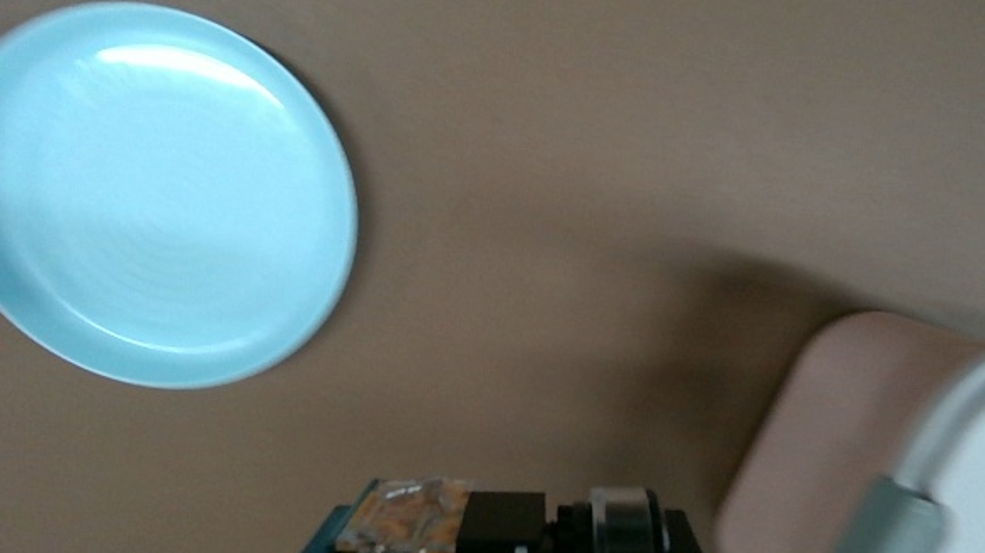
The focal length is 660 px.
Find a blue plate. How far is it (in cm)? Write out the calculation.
Position in the image: (179, 194)
Edge pixels: (178, 11), (178, 387)
Size in pixels = 387 − 11 = 376 px
True size ≈ 18.6 cm
Depth = focal length × true size ÷ size in pixels = 660 × 18.6 ÷ 376 = 32.6 cm
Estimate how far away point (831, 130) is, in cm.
37.9
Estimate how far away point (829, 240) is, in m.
0.398
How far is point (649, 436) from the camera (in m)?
0.414
